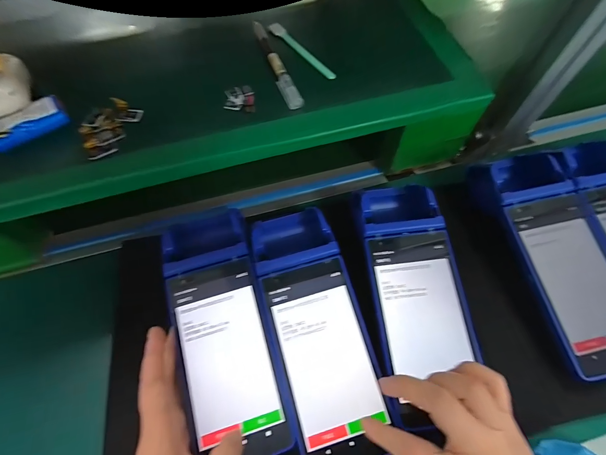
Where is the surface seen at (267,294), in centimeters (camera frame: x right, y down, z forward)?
(-3.1, 6.0, 26.6)

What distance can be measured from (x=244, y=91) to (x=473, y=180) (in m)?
0.266

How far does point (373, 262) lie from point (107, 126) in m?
0.288

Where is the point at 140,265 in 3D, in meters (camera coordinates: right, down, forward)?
(-0.189, 0.044, 0.345)

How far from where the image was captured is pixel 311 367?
253mm

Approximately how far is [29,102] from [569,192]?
527mm

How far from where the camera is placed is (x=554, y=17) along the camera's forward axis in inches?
10.31

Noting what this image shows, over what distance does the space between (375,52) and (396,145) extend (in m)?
0.132

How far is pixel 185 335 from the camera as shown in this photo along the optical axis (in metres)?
0.258

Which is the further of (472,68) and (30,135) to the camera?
(472,68)

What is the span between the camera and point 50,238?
34.6 centimetres

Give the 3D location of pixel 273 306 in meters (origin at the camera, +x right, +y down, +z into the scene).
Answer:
(-0.026, 0.070, 0.264)

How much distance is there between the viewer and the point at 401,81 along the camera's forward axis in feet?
1.179

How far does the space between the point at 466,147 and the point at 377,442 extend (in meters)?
0.347

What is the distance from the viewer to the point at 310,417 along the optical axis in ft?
0.788

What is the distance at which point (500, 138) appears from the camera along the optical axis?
1.201 feet

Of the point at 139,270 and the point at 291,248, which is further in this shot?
the point at 139,270

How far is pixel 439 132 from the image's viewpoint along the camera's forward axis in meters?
0.332

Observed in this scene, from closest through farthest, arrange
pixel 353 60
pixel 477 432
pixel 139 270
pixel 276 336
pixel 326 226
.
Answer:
pixel 477 432 < pixel 276 336 < pixel 326 226 < pixel 139 270 < pixel 353 60

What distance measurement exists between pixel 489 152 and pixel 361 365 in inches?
12.60

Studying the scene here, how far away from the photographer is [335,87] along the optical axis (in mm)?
406

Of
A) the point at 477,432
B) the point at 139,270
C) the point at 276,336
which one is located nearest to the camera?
the point at 477,432

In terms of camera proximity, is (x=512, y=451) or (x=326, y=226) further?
(x=326, y=226)
